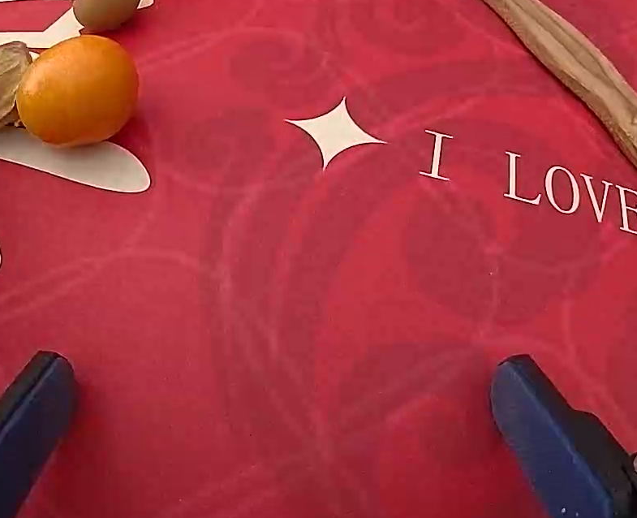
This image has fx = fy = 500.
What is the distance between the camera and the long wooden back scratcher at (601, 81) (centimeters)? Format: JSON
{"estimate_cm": 16.0}

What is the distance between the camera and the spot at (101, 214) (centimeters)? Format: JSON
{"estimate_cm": 13.1}

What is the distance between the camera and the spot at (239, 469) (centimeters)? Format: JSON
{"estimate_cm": 10.6}

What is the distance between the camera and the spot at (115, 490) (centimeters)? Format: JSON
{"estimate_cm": 10.0}

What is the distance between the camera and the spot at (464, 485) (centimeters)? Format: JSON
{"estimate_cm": 10.7}

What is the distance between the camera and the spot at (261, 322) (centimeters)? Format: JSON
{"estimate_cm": 12.2}

